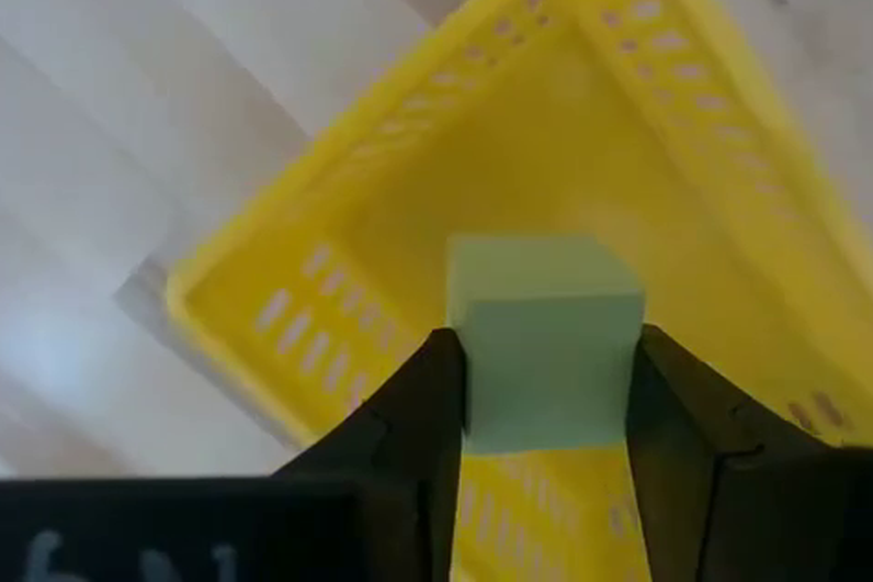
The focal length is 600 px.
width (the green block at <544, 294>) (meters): 0.028
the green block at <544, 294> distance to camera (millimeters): 97
